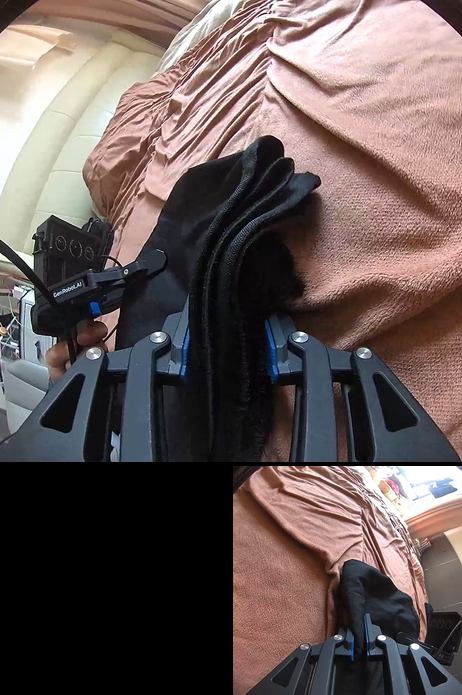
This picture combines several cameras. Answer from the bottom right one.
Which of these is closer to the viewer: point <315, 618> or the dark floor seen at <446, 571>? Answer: point <315, 618>
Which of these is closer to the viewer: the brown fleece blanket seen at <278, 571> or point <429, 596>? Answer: the brown fleece blanket seen at <278, 571>
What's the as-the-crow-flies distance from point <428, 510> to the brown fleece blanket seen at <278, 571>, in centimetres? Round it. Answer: 183 cm
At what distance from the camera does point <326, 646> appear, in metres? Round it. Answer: 0.07 m
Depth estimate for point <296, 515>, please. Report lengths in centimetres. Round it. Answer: 14 cm
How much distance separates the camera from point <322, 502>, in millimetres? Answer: 194 mm
